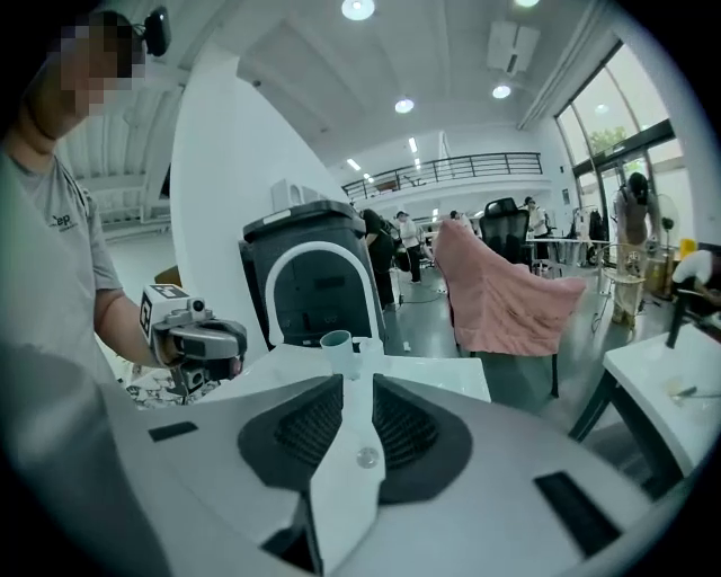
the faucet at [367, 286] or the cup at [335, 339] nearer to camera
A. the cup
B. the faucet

B

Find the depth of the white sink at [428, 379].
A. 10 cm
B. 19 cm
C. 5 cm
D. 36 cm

D

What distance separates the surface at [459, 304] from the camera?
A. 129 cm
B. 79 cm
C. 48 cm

B

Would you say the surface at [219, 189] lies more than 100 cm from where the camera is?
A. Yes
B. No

B

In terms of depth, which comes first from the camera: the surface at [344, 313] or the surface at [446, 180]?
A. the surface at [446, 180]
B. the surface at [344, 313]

B

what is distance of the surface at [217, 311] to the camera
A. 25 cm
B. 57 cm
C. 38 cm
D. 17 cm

B

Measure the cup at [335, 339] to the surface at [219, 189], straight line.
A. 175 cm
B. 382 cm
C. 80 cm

C

